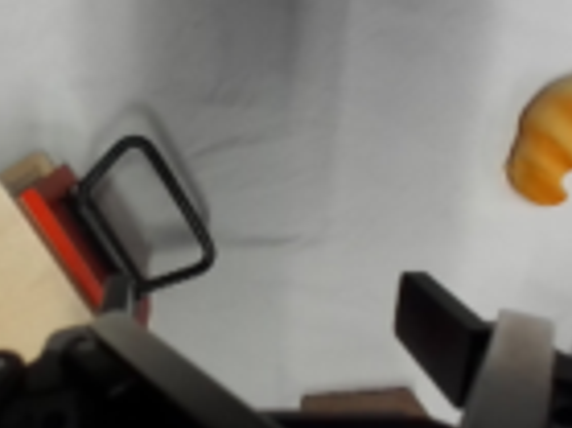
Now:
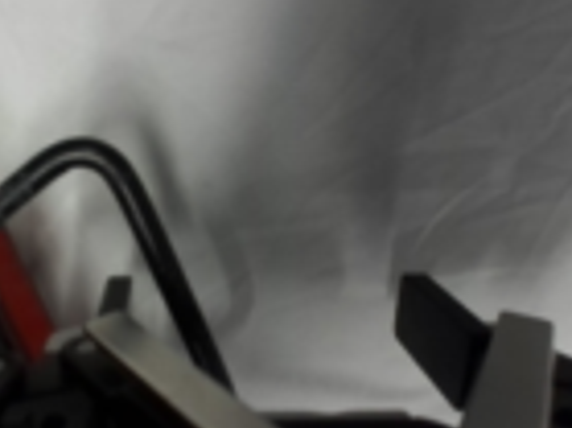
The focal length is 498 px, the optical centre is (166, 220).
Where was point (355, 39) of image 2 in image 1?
[231, 80]
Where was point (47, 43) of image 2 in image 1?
[95, 98]
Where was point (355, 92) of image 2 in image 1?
[235, 102]
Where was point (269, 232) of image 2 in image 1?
[209, 171]
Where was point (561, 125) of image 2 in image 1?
[319, 105]
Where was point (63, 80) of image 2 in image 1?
[105, 114]
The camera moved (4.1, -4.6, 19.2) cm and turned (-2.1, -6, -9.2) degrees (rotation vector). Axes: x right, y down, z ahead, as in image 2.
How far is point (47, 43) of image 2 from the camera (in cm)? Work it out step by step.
Same point in image 1: (95, 98)
Lens distortion: small
Corrected for the turn = (95, 98) rotated by (2.1, 6, 9.2) degrees = (169, 74)
Disparity in x = 169 − 47 = 122 px
Pixels from centre = 169 − 166 = 3 px
Depth = (focal length × move right − pixels from centre × move ahead) ÷ disparity = (498 × 4.1 − 3 × 19.2) ÷ 122 = (2041.8 − 57.6) ÷ 122 = 1984.2 ÷ 122 = 16.3 cm
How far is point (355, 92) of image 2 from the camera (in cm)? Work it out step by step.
Same point in image 1: (235, 102)
Lens distortion: small
Corrected for the turn = (235, 102) rotated by (2.1, 6, 9.2) degrees = (310, 97)
Disparity in x = 310 − 355 = -45 px
Pixels from centre = 310 − 166 = 144 px
Depth = (focal length × move right − pixels from centre × move ahead) ÷ disparity = (498 × 4.1 − 144 × 19.2) ÷ (-45) = (2041.8 − 2764.8) ÷ (-45) = -723 ÷ (-45) = 16.1 cm
